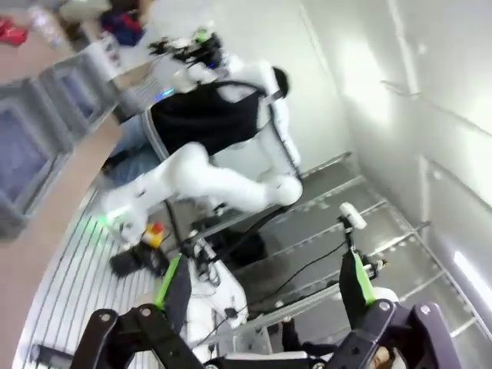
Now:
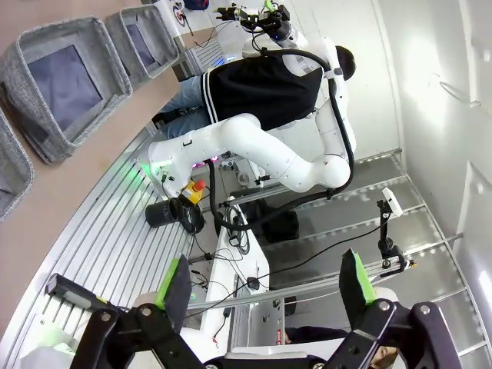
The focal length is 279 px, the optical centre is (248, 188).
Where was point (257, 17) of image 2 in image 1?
[189, 48]
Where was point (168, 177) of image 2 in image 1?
[126, 225]
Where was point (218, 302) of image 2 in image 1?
[201, 341]
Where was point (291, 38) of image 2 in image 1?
[225, 65]
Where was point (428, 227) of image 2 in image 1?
[393, 222]
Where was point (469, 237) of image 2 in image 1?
[436, 224]
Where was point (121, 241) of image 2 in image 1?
[92, 297]
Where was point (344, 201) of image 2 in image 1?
[304, 212]
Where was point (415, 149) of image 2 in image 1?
[365, 149]
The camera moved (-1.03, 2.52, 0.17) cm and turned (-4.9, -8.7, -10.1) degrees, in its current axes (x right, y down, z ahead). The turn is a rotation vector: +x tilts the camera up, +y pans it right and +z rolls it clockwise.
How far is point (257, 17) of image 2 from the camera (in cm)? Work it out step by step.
Same point in image 1: (189, 48)
Lens distortion: too large to triangulate
Estimated depth ≈ 78.1 cm
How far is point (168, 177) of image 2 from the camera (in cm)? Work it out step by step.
Same point in image 1: (126, 225)
Lens distortion: too large to triangulate
Estimated depth ≈ 96.9 cm
